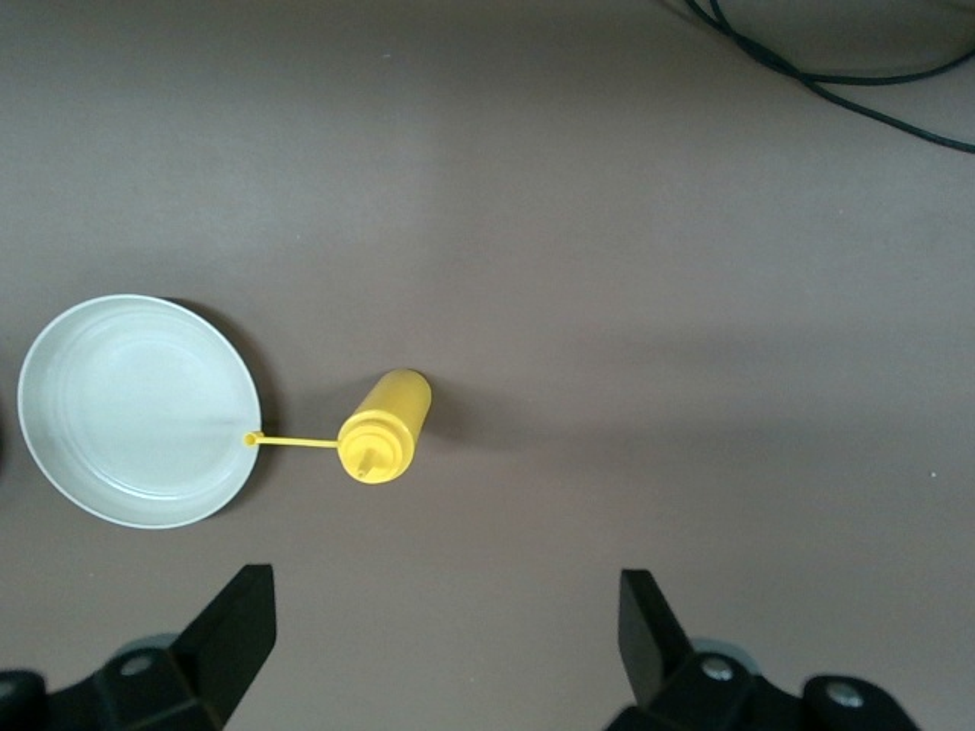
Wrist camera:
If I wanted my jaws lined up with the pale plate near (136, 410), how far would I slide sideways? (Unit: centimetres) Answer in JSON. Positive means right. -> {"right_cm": -28.9}
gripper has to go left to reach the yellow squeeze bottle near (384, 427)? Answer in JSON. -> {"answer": true}
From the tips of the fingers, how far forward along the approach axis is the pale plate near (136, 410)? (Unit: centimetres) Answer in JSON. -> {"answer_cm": 33.8}
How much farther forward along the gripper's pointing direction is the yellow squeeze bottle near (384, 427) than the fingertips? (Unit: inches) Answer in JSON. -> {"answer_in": 7.8}
